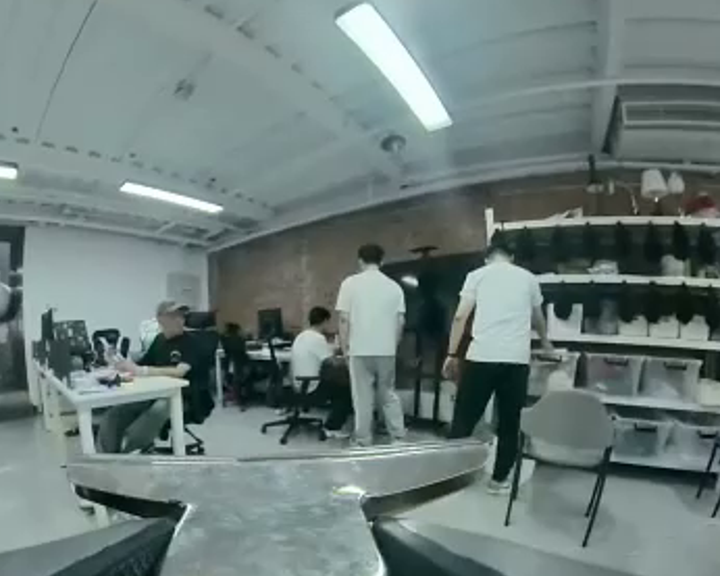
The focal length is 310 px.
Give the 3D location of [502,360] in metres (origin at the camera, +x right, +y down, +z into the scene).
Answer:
(0.843, 0.390, 1.801)

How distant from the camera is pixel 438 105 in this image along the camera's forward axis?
207.0 centimetres

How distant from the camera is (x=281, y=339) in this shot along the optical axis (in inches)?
159.06

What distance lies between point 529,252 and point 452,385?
1418 mm

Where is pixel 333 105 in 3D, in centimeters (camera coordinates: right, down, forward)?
(-15.6, -151.5, 254.8)

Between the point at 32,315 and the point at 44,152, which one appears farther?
the point at 32,315

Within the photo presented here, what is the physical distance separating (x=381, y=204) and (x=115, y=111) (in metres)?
2.839

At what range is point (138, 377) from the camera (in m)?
1.450

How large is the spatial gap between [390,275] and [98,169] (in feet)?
10.473

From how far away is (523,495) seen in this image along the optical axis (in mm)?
1723

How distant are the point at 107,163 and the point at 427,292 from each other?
11.365ft

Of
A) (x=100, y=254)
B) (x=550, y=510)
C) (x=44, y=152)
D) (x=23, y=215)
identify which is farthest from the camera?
(x=100, y=254)

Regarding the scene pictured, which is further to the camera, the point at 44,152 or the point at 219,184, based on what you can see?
the point at 219,184

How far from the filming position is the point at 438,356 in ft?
9.982

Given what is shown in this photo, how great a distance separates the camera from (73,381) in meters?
1.061

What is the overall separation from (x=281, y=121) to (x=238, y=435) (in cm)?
296.6

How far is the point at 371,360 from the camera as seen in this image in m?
2.372

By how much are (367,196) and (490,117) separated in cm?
159.2

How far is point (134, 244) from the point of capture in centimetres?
432.6

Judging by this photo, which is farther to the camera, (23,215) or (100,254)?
(100,254)

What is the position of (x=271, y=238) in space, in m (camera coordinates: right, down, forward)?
(-1.288, -0.778, 4.639)

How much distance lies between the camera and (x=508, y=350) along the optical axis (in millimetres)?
1804

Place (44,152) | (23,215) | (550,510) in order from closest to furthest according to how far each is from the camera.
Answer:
(550,510), (44,152), (23,215)
